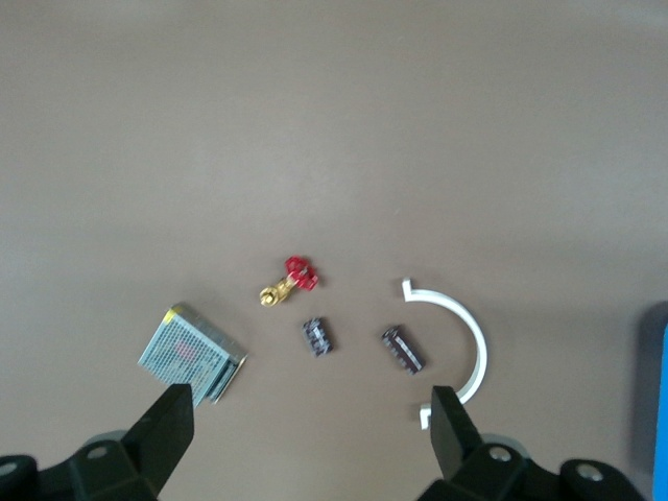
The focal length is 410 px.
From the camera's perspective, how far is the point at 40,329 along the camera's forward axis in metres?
0.660

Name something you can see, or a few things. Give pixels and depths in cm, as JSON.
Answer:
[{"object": "capacitor", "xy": [317, 336], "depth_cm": 54.3}]

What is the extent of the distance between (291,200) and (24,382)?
0.562m

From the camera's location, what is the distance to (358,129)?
1.730 feet

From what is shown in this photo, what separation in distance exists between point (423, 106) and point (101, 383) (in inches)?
25.35

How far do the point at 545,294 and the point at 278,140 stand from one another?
0.401 m

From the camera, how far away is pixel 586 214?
487mm

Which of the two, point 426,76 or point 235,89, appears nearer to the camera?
point 426,76

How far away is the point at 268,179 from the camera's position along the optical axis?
0.558 m

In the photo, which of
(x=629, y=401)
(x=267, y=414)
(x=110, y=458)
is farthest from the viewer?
(x=267, y=414)

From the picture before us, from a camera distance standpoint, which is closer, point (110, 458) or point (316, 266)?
point (110, 458)

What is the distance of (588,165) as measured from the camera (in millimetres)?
480

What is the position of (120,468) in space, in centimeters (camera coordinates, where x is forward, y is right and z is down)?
(9.8, -5.3, 5.2)

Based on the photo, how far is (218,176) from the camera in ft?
1.875

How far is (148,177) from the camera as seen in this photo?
0.593 meters

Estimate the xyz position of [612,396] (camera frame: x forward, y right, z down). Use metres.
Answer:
(0.504, 0.345, 0.177)

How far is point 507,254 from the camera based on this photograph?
1.670ft

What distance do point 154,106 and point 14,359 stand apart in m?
0.491
